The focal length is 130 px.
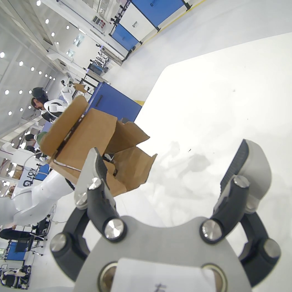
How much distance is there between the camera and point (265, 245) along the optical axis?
56mm

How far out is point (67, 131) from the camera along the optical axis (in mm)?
159

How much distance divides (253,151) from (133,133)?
14.1 cm

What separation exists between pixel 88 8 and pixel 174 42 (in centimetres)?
399.8

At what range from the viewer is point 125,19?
12.472 ft

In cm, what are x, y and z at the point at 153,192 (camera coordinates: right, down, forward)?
(3.0, 14.6, 42.8)

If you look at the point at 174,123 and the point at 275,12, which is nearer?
the point at 174,123

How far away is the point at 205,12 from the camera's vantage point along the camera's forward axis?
1946 millimetres

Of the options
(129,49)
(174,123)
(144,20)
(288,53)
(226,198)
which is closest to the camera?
(226,198)

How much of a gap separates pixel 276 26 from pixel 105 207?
181.4 centimetres

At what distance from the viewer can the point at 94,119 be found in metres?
0.17

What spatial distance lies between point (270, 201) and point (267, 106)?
19.8 centimetres

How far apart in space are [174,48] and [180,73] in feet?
7.62

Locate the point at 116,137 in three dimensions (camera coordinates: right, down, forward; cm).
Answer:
(-4.2, -1.5, 20.5)

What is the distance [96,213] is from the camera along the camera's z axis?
0.07 m

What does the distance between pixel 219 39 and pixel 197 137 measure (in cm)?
182.2

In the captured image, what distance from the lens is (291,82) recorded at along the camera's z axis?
0.23 m

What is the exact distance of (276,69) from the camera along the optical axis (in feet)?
0.84

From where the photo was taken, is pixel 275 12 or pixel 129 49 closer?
pixel 275 12

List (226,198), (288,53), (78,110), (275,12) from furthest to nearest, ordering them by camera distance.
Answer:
(275,12)
(288,53)
(78,110)
(226,198)

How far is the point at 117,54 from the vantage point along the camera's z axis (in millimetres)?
4950

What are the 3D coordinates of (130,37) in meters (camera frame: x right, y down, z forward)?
(-0.518, -3.779, 4.352)

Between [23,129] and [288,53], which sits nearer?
[288,53]
